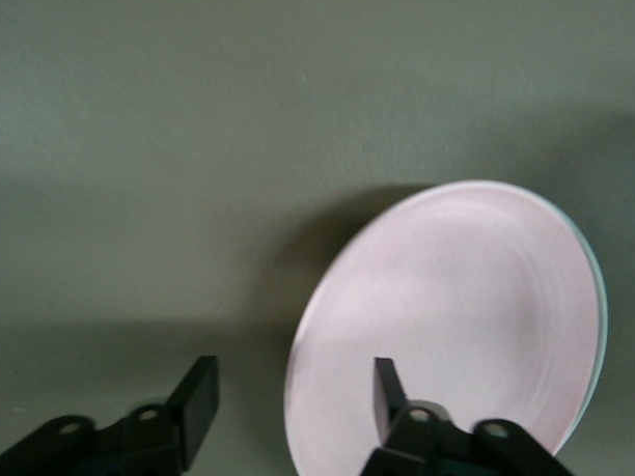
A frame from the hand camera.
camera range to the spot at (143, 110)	186 millimeters
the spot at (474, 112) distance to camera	227 millimeters
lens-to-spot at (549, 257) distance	233 millimeters
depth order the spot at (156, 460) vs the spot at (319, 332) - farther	the spot at (319, 332)
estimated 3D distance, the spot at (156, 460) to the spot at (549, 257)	228 millimeters
